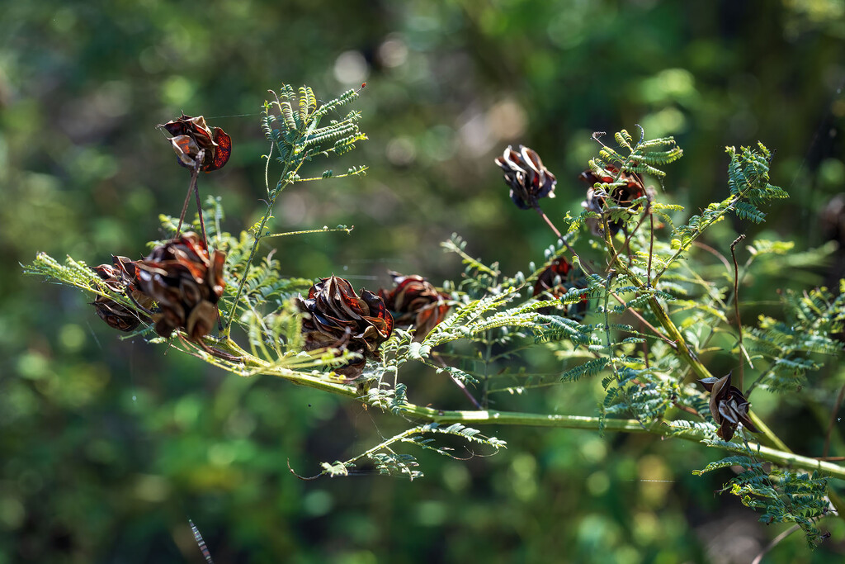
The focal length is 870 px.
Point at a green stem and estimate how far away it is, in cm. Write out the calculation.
Location: (688, 352)
Endpoints: (605, 232), (782, 450)
Apparent size = sqrt((782 - 605)^2 + (450 - 232)^2) = 281 px
True size: about 7.5 cm
Distance from the camera = focal length * true size / apparent size = 870 * 7.5 / 281 = 23.2 cm
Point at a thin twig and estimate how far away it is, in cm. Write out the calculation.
Location: (738, 308)
Endpoints: (736, 239), (741, 389)
Apparent size = sqrt((741 - 736)^2 + (389 - 239)^2) = 150 px
True size: about 3.9 cm
Distance from the camera = focal length * true size / apparent size = 870 * 3.9 / 150 = 22.6 cm
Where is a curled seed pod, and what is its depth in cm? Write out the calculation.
Location: (183, 285)
Endpoints: (177, 237), (189, 338)
Apparent size = sqrt((189 - 177)^2 + (338 - 237)^2) = 102 px
True size: about 2.3 cm
Distance from the camera = focal length * true size / apparent size = 870 * 2.3 / 102 = 19.6 cm
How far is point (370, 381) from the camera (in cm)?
23.3
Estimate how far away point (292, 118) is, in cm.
23.0
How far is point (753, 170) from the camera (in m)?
0.214
